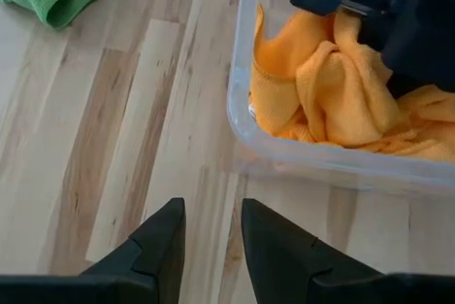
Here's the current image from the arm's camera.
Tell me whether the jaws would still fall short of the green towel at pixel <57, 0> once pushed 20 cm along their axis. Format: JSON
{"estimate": true}
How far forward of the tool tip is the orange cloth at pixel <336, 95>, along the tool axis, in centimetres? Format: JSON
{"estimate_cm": 15}
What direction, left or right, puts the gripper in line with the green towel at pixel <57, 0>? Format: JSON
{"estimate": "left"}
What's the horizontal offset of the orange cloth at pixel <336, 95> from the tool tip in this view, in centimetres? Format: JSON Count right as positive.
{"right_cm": 10}
